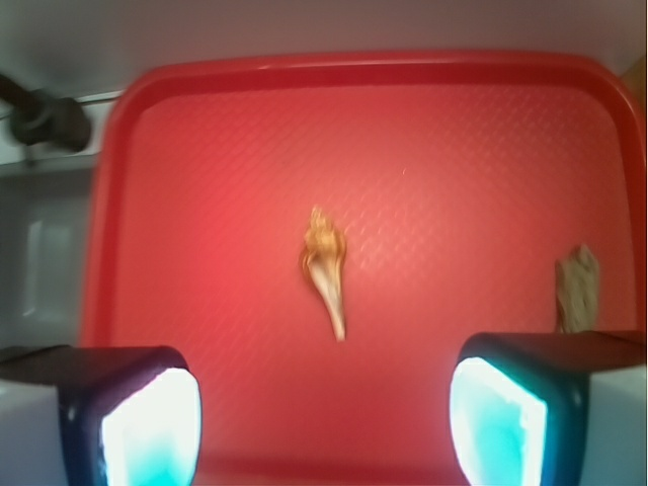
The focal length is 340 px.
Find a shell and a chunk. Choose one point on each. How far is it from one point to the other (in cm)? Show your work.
Shell: pixel (324, 265), depth ≈ 23.5 cm
Chunk: pixel (578, 288), depth ≈ 21.9 cm
Gap in the image plane ≈ 17.7 cm
Depth gap = 23.5 - 21.9 = 1.6 cm
Distance = √(gap in the image plane² + depth gap²) = √(17.7² + 1.6²) = 17.8 cm
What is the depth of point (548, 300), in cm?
22.4
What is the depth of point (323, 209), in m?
0.244
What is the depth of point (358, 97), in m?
0.251
